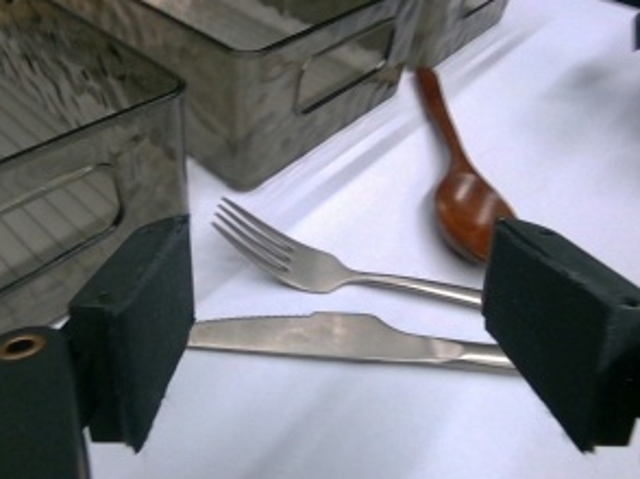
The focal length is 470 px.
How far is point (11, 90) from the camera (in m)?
0.280
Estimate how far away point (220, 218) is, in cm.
20.8
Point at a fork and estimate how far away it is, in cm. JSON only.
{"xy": [305, 266], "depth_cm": 21.2}
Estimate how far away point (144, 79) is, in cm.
18.4
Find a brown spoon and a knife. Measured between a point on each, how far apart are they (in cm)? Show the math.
Brown spoon: at (473, 205), depth ≈ 22.9 cm
Knife: at (340, 336), depth ≈ 18.9 cm
Offset in the image plane ≈ 8.6 cm
Depth offset = 22.9 - 18.9 = 4.0 cm
Total distance = √(offset in the image plane² + depth offset²) = √(8.6² + 4.0²) = 9.5 cm
